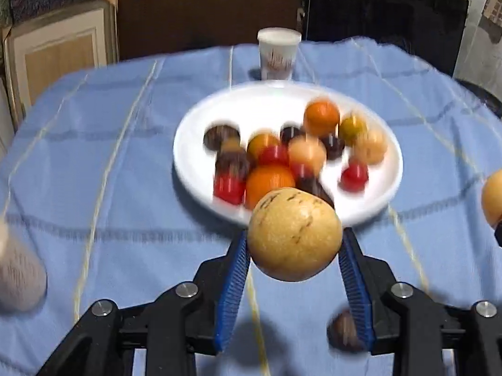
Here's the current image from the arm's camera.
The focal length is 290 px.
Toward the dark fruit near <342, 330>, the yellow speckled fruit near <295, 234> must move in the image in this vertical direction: down.
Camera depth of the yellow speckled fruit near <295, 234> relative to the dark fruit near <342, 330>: closer.
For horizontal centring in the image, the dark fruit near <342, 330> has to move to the left.
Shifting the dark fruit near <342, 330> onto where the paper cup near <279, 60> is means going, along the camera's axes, 5.8 cm left, 29.3 cm up and 26.3 cm forward.
